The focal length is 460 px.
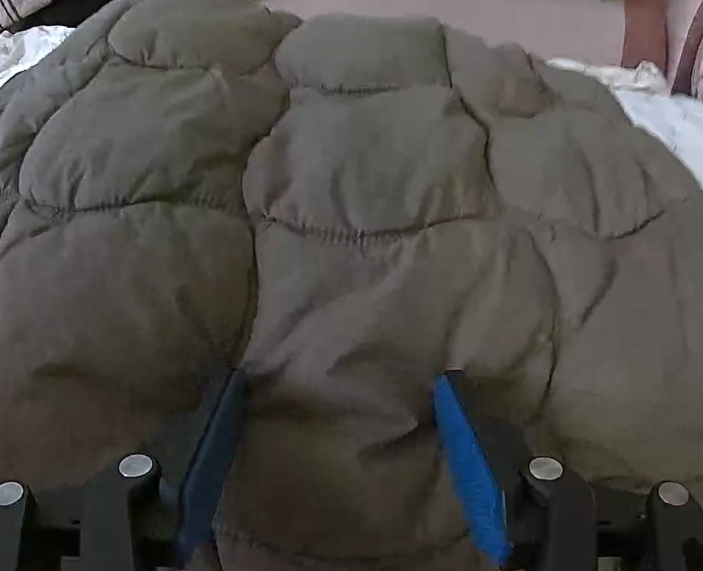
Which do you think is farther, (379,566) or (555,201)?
(555,201)

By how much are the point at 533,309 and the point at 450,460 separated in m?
0.05

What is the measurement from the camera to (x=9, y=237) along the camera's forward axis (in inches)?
4.63

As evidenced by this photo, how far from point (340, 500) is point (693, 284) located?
14.0cm

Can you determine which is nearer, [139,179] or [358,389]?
[358,389]

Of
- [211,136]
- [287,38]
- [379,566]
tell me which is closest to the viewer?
[379,566]

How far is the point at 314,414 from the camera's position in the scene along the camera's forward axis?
10.6 centimetres

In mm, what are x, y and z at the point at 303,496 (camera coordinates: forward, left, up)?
(98, 11, -49)

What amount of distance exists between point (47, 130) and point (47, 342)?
10.0 centimetres

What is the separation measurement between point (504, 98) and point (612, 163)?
0.07 metres

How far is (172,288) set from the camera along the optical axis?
113 millimetres

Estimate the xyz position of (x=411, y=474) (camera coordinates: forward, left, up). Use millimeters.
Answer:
(100, -14, -45)

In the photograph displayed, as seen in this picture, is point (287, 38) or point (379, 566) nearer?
point (379, 566)

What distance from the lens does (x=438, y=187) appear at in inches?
5.65

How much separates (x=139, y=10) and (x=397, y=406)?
0.793 ft

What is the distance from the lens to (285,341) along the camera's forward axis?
110mm

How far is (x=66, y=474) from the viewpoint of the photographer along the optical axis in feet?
0.29

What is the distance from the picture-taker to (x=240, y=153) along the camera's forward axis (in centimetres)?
15.2

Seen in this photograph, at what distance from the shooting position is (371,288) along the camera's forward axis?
0.390 ft

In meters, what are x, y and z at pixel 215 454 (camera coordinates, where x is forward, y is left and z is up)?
(0.085, 0.027, -0.035)

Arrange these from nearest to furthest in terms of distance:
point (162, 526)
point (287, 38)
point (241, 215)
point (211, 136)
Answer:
point (162, 526) < point (241, 215) < point (211, 136) < point (287, 38)

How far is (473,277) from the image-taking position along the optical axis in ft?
0.41

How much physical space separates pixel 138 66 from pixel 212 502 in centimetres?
18.8
